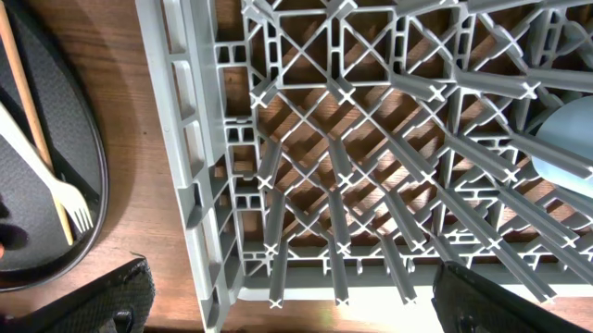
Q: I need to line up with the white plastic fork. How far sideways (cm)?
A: 23.6 centimetres left.
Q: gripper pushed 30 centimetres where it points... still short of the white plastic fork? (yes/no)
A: No.
